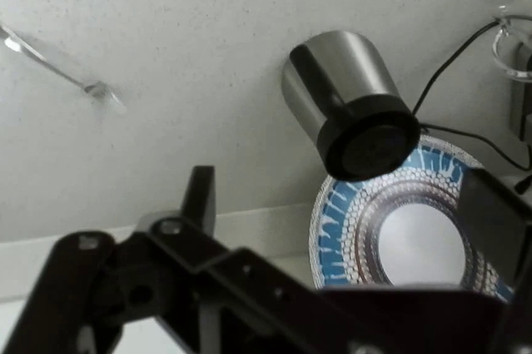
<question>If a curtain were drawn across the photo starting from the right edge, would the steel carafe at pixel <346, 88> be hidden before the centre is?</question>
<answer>yes</answer>
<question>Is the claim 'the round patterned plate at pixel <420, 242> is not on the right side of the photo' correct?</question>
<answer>no</answer>
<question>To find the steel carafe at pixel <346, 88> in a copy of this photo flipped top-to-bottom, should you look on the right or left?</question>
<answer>right</answer>
